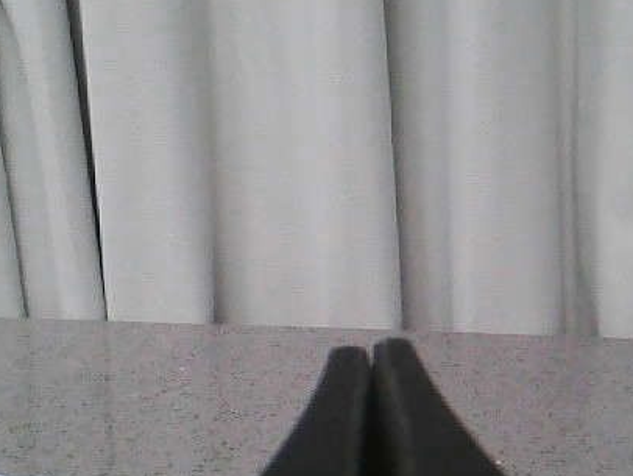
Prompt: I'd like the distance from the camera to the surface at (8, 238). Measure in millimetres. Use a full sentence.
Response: In this image, the depth of the surface at (8, 238) is roughly 707 mm.

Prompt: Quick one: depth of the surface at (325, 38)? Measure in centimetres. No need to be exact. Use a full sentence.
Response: From the viewpoint of this photo, the surface at (325, 38) is 61 cm away.

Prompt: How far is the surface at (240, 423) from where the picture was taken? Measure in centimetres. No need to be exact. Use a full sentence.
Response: The camera sees the surface at (240, 423) at a depth of 52 cm.

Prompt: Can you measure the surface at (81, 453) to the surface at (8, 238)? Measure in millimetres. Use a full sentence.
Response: The surface at (81, 453) and the surface at (8, 238) are 285 mm apart.

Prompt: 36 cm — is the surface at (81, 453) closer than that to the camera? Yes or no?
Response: no

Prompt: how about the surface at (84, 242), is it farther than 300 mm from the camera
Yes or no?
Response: yes

